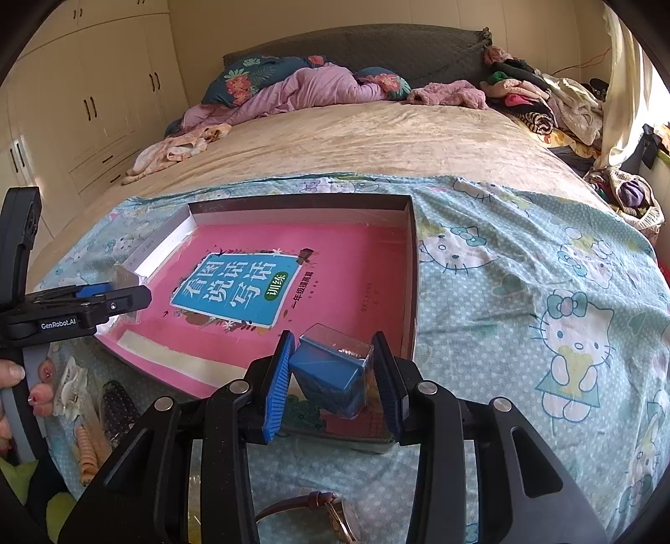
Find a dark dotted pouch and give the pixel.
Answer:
[117,401]

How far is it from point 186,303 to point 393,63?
1938 millimetres

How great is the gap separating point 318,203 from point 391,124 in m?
0.586

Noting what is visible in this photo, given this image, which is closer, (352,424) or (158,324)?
(352,424)

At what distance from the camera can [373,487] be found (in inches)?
4.11

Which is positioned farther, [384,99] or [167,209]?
[384,99]

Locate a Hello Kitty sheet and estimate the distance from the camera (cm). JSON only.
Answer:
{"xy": [543, 293], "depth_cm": 15.6}

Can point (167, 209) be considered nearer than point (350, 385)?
No

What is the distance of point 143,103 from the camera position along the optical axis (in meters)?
1.529

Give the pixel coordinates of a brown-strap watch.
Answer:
(343, 519)

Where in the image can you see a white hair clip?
(71, 389)

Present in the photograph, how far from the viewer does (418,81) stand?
4.351 feet

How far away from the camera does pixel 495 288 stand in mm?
186

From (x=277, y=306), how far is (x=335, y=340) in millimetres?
104

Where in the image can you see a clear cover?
(331, 377)

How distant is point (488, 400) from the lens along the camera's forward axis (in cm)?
12.3

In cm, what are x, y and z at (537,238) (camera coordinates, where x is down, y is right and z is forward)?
(-4.2, 23.7, 22.5)

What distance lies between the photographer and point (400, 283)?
0.208 metres

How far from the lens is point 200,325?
197mm

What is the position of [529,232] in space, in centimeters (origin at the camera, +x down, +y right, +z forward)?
(-5.1, 23.2, 23.5)

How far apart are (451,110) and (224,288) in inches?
46.25

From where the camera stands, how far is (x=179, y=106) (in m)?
1.977
